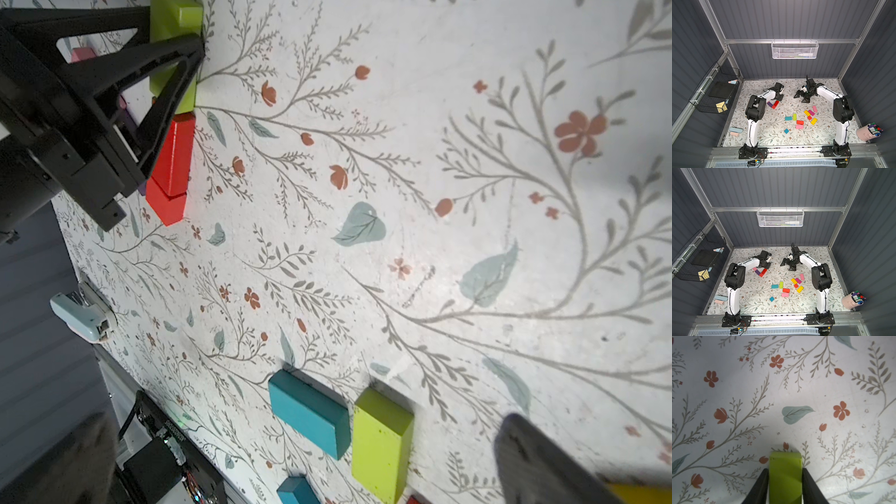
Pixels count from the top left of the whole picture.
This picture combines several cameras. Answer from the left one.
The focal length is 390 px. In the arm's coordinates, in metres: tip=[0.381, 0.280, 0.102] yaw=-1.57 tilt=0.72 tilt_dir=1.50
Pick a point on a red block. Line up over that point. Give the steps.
Red block: pixel (181, 152)
Going straight down, the gripper lands at: (461, 272)
Offset right in the picture ≈ -0.190 m
Offset up in the picture ≈ 0.015 m
Picture right, in the arm's axes = (cos(yaw), sin(yaw)) = (cos(-1.57), sin(-1.57)) = (0.001, -1.000)
Picture up, in the arm's axes = (-sin(yaw), cos(yaw)) = (1.000, 0.001)
Move = offset right × picture right + offset up × picture up = -0.190 × (0.001, -1.000) + 0.015 × (1.000, 0.001) = (0.015, 0.190) m
New position = tip + move = (0.381, 0.280) + (0.015, 0.190) = (0.396, 0.470) m
Distance to move = √(0.015² + 0.190²) = 0.191 m
Lined up to begin with (within 0.02 m)? 0.191 ≥ 0.02, so no
